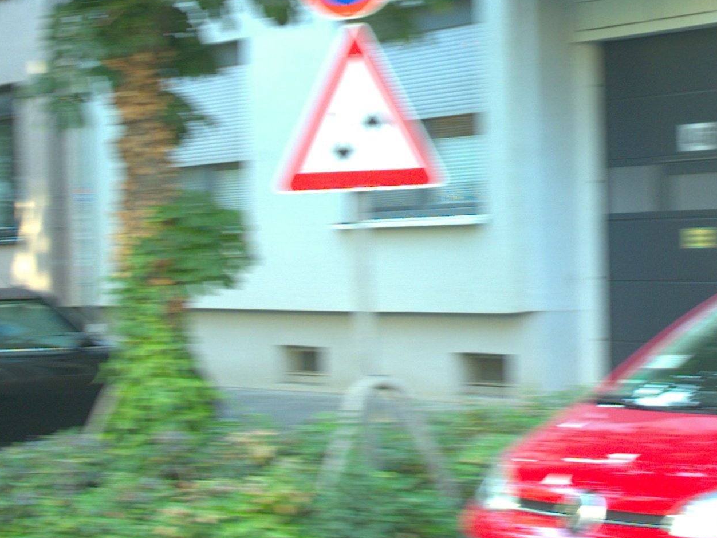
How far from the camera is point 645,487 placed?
6539 millimetres

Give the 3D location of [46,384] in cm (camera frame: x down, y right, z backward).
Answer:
(82, -224, -1413)

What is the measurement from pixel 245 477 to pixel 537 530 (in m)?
2.52

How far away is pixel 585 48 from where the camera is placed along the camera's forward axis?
16.4m

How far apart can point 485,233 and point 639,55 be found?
78.1 inches

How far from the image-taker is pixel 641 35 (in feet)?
52.3

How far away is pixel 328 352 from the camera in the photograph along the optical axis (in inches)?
764

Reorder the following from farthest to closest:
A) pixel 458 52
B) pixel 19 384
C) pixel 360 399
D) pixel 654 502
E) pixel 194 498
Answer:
1. pixel 360 399
2. pixel 458 52
3. pixel 19 384
4. pixel 194 498
5. pixel 654 502

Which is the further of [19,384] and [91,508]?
[19,384]

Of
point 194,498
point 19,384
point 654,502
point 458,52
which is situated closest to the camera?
point 654,502

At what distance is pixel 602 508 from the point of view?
6658mm

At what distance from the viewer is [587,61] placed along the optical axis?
16.4m

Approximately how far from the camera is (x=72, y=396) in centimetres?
1417

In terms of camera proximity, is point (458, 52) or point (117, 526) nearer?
point (117, 526)

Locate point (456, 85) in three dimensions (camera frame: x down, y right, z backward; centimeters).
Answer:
(-160, 86, -1723)

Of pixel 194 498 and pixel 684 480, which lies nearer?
pixel 684 480

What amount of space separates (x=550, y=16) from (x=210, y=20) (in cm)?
679

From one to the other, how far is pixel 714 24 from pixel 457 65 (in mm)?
2745

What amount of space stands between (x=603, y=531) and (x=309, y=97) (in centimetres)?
1271

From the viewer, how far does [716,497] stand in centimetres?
632

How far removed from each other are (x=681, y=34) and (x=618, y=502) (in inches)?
377

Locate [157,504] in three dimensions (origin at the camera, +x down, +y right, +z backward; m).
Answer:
(1.03, -0.88, -8.63)

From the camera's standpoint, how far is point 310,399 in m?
18.9
